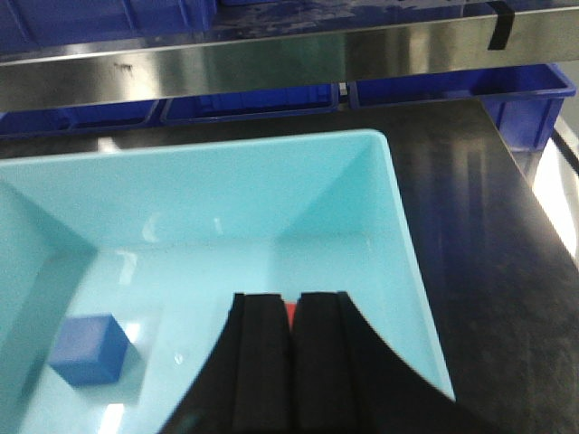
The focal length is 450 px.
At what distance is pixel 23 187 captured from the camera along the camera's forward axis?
361 mm

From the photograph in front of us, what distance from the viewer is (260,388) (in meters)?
0.08

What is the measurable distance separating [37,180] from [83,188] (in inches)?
1.40

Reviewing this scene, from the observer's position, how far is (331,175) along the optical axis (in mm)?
342

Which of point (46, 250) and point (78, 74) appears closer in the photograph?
point (46, 250)

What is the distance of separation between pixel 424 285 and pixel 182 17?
15.05 inches

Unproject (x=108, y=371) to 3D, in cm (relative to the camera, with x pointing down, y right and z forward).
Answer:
(11.3, -12.0, 29.9)

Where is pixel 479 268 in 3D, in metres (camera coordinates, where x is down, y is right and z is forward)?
(0.054, 0.149, 0.353)

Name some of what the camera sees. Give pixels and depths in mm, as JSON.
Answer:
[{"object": "turquoise tub", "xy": [227, 193], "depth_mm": 356}, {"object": "worktop", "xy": [470, 235], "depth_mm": 378}]

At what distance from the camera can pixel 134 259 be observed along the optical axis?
1.300ft

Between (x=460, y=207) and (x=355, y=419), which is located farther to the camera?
(x=460, y=207)

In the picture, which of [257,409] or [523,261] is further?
[523,261]

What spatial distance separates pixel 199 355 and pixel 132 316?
0.230 feet

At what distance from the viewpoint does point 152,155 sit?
0.34m

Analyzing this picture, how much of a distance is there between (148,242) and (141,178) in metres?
0.07

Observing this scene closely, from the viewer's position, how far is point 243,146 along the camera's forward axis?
32.7 centimetres

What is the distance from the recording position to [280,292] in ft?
1.15

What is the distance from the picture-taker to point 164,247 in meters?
0.40
